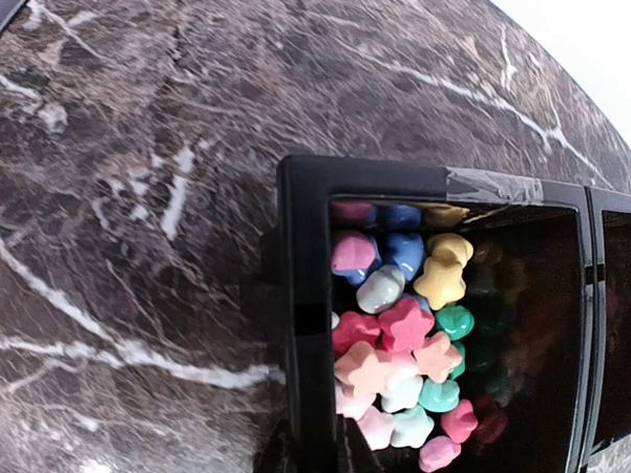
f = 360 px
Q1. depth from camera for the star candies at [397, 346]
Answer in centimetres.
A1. About 13.6 centimetres

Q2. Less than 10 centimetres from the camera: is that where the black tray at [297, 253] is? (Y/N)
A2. Y

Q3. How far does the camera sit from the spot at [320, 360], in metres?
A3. About 0.077 metres

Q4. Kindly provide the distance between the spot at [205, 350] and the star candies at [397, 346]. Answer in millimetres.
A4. About 78 millimetres

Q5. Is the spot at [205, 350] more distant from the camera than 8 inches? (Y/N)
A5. N

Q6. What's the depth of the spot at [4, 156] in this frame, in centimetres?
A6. About 11.7 centimetres

